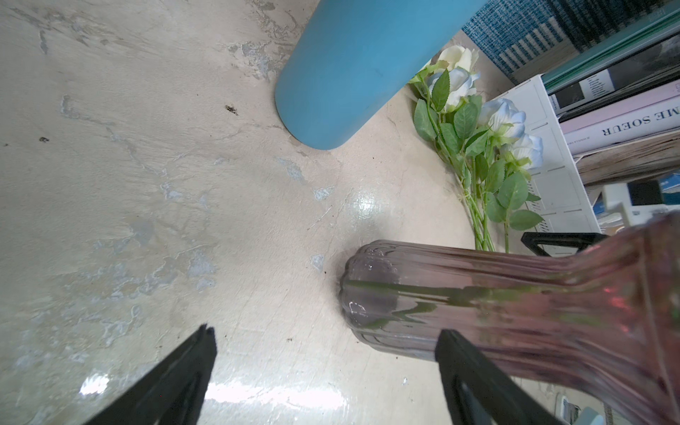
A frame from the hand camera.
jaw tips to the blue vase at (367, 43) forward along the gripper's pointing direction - 0.12 metres
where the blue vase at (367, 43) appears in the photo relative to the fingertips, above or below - above
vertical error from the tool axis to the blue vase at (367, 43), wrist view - up 0.11 metres
